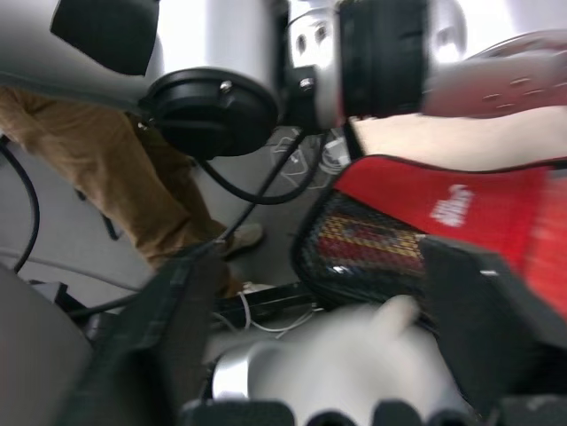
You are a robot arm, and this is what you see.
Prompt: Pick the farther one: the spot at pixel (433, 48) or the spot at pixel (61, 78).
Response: spot at pixel (61, 78)

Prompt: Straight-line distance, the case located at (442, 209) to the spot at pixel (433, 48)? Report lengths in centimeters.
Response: 9.7

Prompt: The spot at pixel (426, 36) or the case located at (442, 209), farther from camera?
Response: case located at (442, 209)

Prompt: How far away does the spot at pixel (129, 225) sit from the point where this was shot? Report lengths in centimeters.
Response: 79.3

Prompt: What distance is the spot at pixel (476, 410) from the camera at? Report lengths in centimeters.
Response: 7.7

